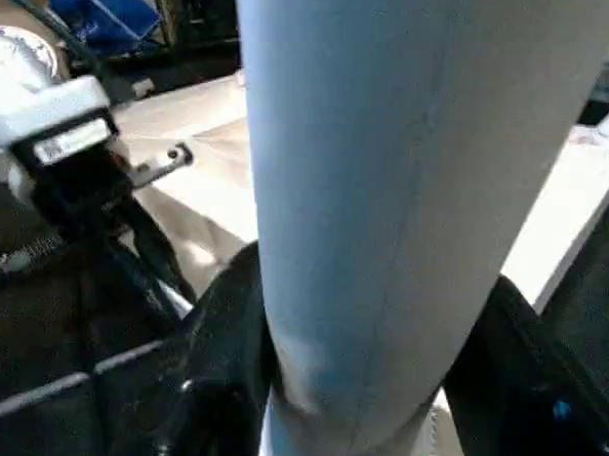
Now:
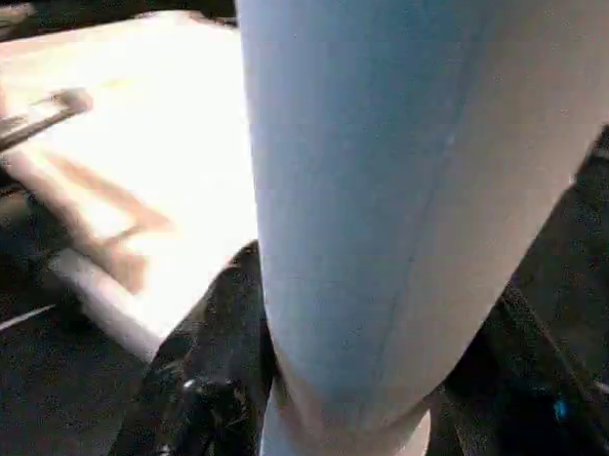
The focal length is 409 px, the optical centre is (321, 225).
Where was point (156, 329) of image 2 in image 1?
hidden
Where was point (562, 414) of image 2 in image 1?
on the gripper
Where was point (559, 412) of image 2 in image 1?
on the gripper
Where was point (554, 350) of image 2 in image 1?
on the gripper
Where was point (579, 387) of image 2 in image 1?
on the gripper
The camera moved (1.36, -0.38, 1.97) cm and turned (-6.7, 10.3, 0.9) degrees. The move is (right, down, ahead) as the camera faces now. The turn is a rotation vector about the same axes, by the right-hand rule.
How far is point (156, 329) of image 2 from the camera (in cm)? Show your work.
Same point in image 1: hidden, so can't triangulate
Depth ≈ 17.2 cm
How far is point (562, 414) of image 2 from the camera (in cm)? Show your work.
Same point in image 1: it moves with the camera, so can't triangulate
Depth ≈ 6.0 cm
